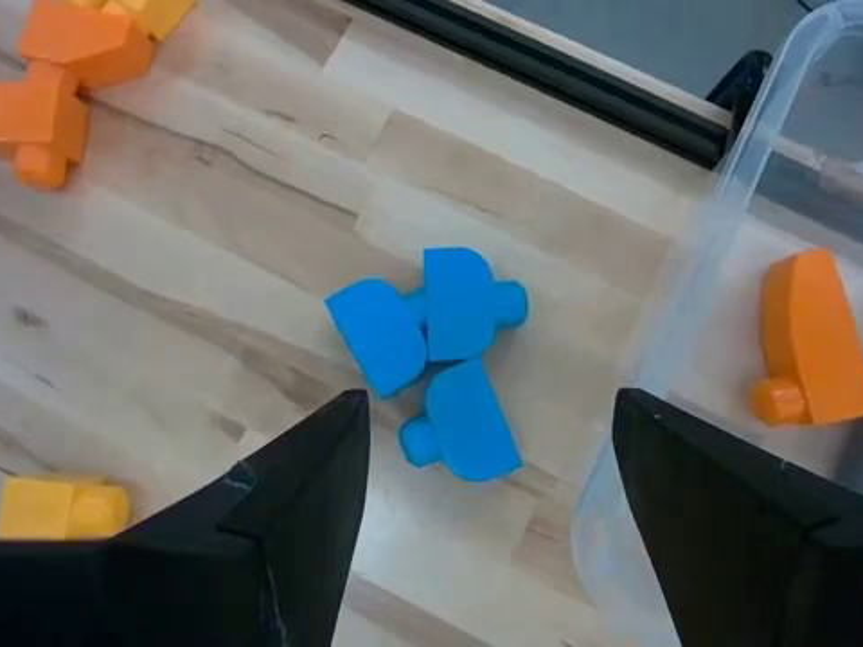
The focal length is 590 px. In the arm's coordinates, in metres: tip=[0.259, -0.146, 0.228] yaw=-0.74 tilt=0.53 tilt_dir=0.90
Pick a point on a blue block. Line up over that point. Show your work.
Blue block: at (462, 437)
Going straight down, the gripper lands at: (487, 418)
Gap right in the image ≈ -0.014 m
Gap up in the image ≈ -0.010 m
Image right, in the arm's axes = (cos(yaw), sin(yaw)) = (cos(-0.74), sin(-0.74)) = (0.738, -0.674)
Image up, in the arm's axes = (-sin(yaw), cos(yaw)) = (0.674, 0.738)
Move = gap right · image right + gap up · image up = -0.014 · (0.738, -0.674) + (-0.010) · (0.674, 0.738) = (-0.017, 0.002) m
New position = tip + move = (0.259, -0.146) + (-0.017, 0.002) = (0.242, -0.144) m
Length of the move = √((-0.017)² + 0.002²) = 0.017 m
Lined up already (within 0.02 m)? 0.017 < 0.02, so yes
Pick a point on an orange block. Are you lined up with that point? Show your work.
Orange block: at (818, 389)
Going straight down, the gripper lands at: (487, 418)
Gap right in the image ≈ 0.181 m
Gap up in the image ≈ 0.016 m
Image right, in the arm's axes = (cos(yaw), sin(yaw)) = (cos(-0.74), sin(-0.74)) = (0.738, -0.674)
Image up, in the arm's axes = (-sin(yaw), cos(yaw)) = (0.674, 0.738)
Move = gap right · image right + gap up · image up = 0.181 · (0.738, -0.674) + 0.016 · (0.674, 0.738) = (0.144, -0.110) m
New position = tip + move = (0.259, -0.146) + (0.144, -0.110) = (0.403, -0.256) m
Length of the move = √(0.144² + (-0.110)²) = 0.181 m
Lined up (within 0.02 m)? 0.181 ≥ 0.02, so no
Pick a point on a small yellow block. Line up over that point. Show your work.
Small yellow block: at (51, 509)
Going straight down, the gripper lands at: (487, 418)
Gap right in the image ≈ -0.233 m
Gap up in the image ≈ -0.049 m
Image right, in the arm's axes = (cos(yaw), sin(yaw)) = (cos(-0.74), sin(-0.74)) = (0.738, -0.674)
Image up, in the arm's axes = (-sin(yaw), cos(yaw)) = (0.674, 0.738)
Move = gap right · image right + gap up · image up = -0.233 · (0.738, -0.674) + (-0.049) · (0.674, 0.738) = (-0.205, 0.121) m
New position = tip + move = (0.259, -0.146) + (-0.205, 0.121) = (0.054, -0.025) m
Length of the move = √((-0.205)² + 0.121²) = 0.238 m
Lined up already (within 0.02 m)? 0.238 ≥ 0.02, so no
